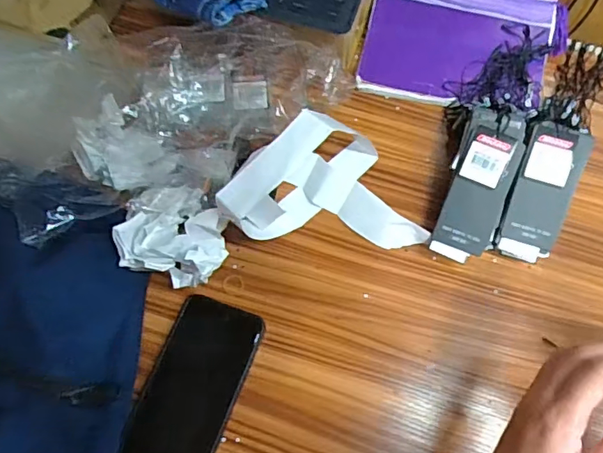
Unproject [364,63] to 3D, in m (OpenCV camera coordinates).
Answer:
(0.072, -0.183, 0.570)

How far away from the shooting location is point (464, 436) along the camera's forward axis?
439mm

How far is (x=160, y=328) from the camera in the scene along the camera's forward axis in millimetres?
492

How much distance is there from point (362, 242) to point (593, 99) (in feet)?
1.024

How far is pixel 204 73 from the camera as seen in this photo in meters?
0.513

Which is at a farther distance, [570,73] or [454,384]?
[570,73]

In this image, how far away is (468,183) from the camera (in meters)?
0.452

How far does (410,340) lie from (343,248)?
0.363 feet

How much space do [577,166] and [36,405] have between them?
0.498m

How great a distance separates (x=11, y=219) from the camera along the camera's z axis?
43.7cm

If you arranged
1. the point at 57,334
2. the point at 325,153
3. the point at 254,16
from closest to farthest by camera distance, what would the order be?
the point at 57,334
the point at 254,16
the point at 325,153

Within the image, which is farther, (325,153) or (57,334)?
(325,153)

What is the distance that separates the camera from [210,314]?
18.29 inches

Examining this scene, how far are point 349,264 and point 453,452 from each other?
197 millimetres

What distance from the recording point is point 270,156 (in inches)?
17.51

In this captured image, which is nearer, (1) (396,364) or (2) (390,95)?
(1) (396,364)

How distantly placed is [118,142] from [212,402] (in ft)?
0.862

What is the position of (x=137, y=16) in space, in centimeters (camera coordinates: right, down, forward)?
(-19.6, -25.3, 64.4)

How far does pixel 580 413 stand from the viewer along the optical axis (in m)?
0.268

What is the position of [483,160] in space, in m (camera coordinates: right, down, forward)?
(0.165, -0.060, 0.446)

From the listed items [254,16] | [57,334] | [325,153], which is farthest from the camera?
[325,153]

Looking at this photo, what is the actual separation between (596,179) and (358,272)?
10.88 inches

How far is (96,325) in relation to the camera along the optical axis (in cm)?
45.1
